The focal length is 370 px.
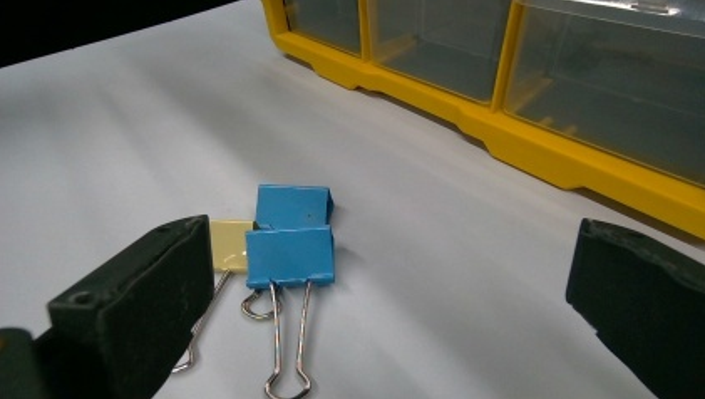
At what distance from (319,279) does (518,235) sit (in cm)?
10.6

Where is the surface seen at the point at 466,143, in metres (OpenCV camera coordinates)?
(0.078, -0.039, 0.250)

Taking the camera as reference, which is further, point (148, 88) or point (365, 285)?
point (148, 88)

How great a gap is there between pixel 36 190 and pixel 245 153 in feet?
0.51

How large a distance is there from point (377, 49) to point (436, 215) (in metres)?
0.15

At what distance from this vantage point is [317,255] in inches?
6.87

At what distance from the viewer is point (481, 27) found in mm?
210

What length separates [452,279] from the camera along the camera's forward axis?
17.7 centimetres

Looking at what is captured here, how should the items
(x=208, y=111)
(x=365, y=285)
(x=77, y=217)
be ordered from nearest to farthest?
(x=365, y=285) < (x=77, y=217) < (x=208, y=111)

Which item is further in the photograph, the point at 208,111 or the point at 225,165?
the point at 208,111

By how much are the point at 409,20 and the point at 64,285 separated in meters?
0.26

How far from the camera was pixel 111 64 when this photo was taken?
426mm

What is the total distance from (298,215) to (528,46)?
15.4cm

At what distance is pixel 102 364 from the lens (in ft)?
0.18

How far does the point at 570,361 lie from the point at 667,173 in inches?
4.27

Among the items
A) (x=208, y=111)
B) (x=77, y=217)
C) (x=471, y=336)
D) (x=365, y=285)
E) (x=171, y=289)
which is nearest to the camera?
(x=171, y=289)

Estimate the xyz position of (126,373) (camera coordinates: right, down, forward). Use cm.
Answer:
(-3.8, 2.9, 6.0)

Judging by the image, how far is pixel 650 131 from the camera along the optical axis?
175 mm

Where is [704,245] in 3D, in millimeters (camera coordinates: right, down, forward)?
(169, 22, 174)

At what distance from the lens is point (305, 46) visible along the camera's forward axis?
0.34m

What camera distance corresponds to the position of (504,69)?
0.691ft

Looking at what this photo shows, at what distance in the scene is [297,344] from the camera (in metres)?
0.16

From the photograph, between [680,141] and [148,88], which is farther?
[148,88]
